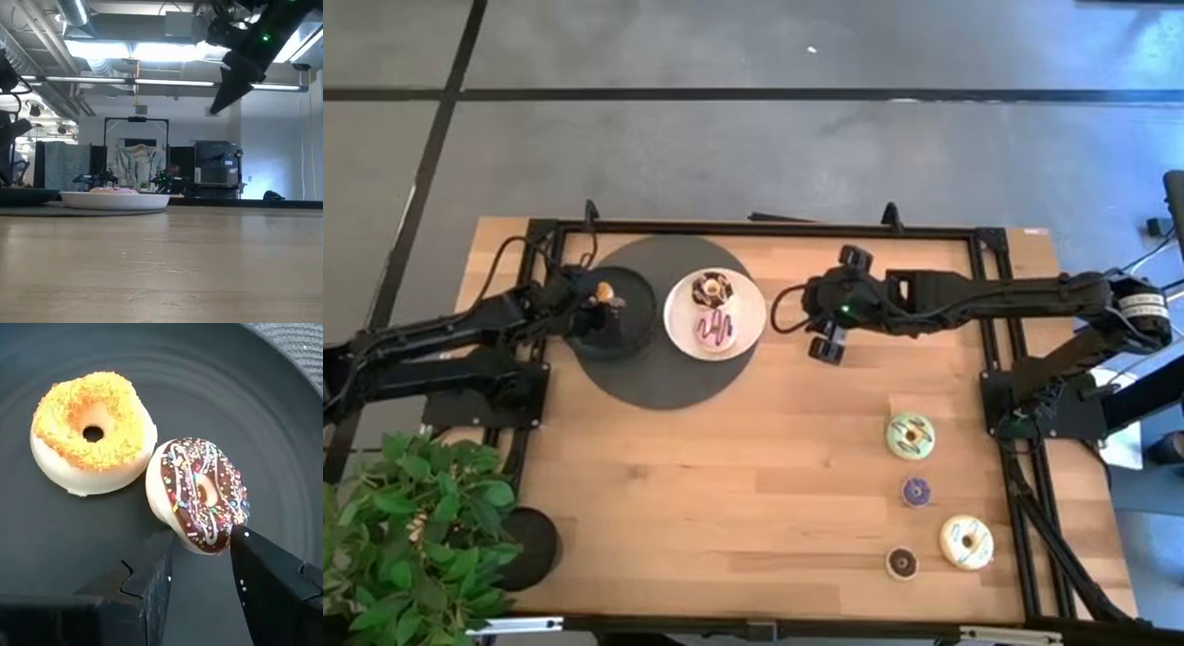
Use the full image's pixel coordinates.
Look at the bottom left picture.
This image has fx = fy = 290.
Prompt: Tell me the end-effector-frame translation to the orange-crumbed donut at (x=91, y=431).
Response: Roughly 1.6 in left, 1.5 in up and 0.8 in forward.

